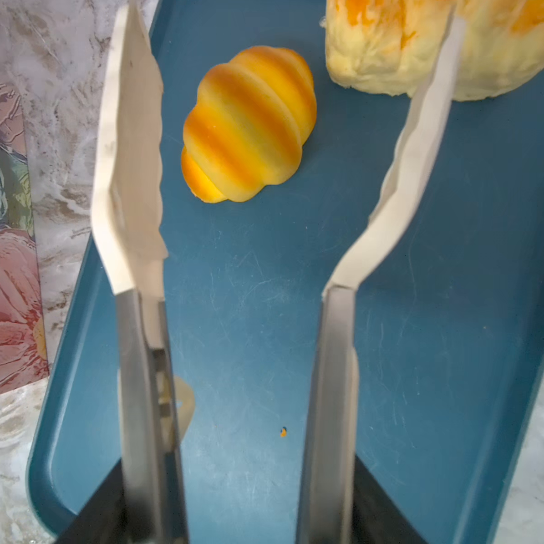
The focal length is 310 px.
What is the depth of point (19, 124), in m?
0.239
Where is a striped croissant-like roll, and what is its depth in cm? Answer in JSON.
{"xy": [250, 121], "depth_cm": 15.4}
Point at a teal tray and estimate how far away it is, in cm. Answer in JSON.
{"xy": [462, 302], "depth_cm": 17.1}
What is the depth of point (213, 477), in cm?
19.3
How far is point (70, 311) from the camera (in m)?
0.211
